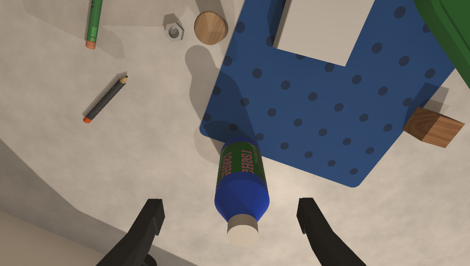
(1) Along the hand's own axes, what displacement gets it to the cylinder (centimeters)? Digits only. Positive means right and down and forward.
Solution: (-1.6, -10.6, 9.9)
(2) How much does the wrist need to advance for the fingertips to be even with the block @ [432, 127] (centimeters)? Digits only.
Solution: 14.1
(3) Is the gripper more to the left than the bottle is? Answer yes or no.
Solution: yes
(4) What vertical jog, in the gripper frame, puts the fingertips in line with the surface at [422, 38] (centimeters)? Digits only. Count down as positive.
Solution: -9.6
